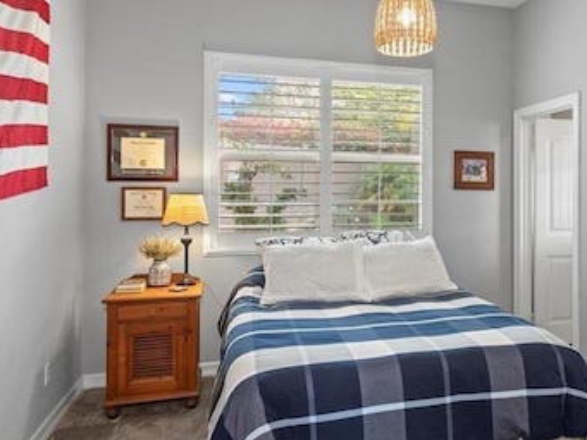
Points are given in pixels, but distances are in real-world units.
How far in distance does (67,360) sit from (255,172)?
1.75 m

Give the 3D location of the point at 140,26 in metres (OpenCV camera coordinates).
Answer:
(-1.06, -1.39, 3.87)

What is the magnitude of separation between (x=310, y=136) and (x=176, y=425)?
221 centimetres

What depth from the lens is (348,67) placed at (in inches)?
160

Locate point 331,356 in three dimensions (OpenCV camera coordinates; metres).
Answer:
(0.16, 0.54, 2.08)

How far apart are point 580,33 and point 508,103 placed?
964 mm

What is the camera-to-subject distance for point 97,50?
12.6 feet

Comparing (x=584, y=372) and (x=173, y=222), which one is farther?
(x=173, y=222)

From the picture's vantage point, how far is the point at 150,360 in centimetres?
336

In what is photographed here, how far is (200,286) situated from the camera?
354cm

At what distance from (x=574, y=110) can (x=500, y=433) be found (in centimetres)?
254

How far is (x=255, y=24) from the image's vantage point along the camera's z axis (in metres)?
3.98

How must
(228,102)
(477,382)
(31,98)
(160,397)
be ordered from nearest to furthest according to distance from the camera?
1. (477,382)
2. (31,98)
3. (160,397)
4. (228,102)

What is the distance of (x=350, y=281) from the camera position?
3070mm

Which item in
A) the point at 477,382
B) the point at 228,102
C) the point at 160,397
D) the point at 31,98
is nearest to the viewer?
the point at 477,382

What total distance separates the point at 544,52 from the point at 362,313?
2720 millimetres

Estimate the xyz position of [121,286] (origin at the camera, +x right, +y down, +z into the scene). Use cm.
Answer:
(-105, 41, 349)

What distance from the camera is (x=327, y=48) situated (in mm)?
4062

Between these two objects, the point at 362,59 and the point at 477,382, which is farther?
the point at 362,59

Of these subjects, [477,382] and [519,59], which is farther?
[519,59]

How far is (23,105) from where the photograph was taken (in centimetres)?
263

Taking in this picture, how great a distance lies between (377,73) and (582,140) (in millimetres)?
1673

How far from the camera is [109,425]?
3.25 m
